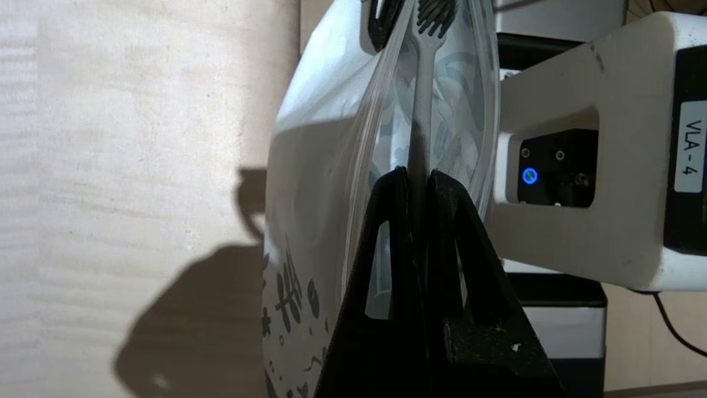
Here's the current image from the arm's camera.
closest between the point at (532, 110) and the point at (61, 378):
point at (61, 378)
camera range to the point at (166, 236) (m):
0.247
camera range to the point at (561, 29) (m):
0.414
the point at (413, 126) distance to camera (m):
0.121
